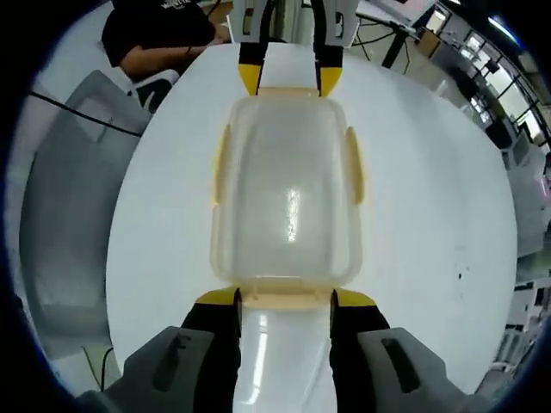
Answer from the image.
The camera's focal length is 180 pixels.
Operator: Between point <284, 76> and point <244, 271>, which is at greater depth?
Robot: point <284, 76>
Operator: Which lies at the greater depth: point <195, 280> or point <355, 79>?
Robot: point <355, 79>
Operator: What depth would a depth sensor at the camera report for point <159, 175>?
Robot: 21 centimeters
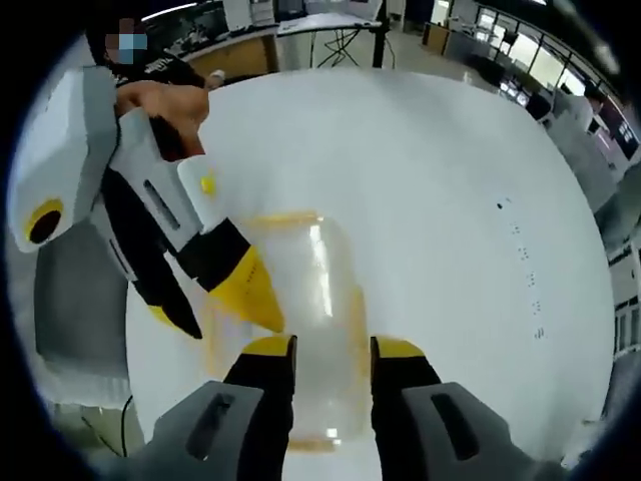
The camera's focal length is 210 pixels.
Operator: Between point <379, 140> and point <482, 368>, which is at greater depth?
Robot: point <379, 140>
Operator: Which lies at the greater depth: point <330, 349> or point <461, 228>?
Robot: point <461, 228>
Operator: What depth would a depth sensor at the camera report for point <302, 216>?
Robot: 24 centimeters
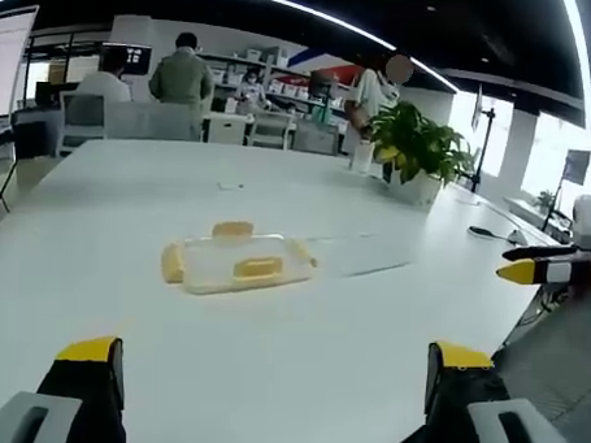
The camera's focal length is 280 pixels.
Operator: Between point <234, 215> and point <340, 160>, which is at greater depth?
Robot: point <340, 160>
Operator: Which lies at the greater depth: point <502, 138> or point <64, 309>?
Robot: point <502, 138>
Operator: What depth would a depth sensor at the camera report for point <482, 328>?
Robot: 32 centimeters
